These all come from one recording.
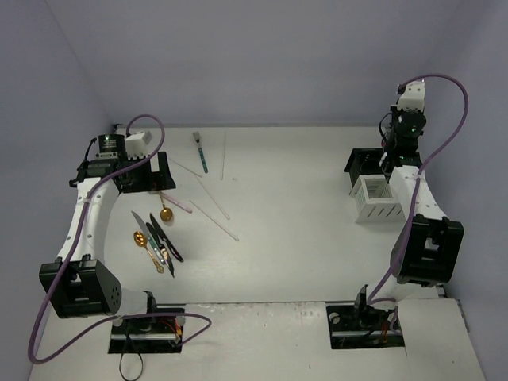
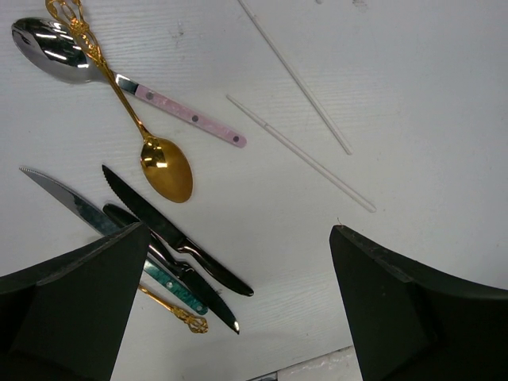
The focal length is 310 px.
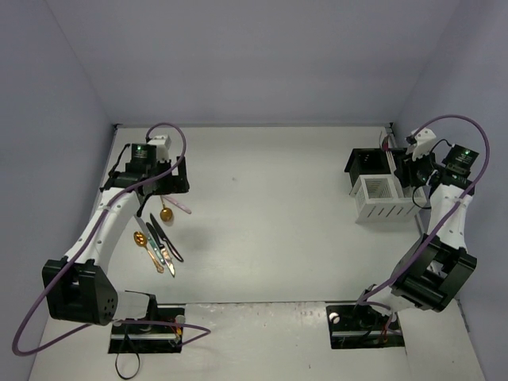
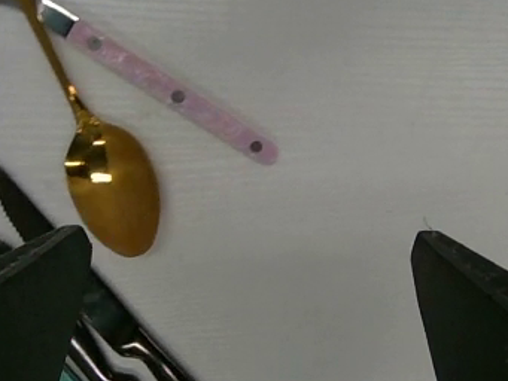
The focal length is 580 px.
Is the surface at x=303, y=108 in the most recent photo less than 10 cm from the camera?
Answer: nope
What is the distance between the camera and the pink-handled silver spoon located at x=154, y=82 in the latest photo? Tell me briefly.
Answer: Its depth is about 28.3 cm.
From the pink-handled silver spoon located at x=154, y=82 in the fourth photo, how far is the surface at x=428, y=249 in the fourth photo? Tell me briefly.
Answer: approx 18.3 cm
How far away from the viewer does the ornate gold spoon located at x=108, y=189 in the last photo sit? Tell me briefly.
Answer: Looks like 27.3 cm.
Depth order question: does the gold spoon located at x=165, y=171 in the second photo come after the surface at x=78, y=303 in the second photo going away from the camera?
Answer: yep
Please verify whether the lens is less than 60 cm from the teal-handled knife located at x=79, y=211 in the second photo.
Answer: yep
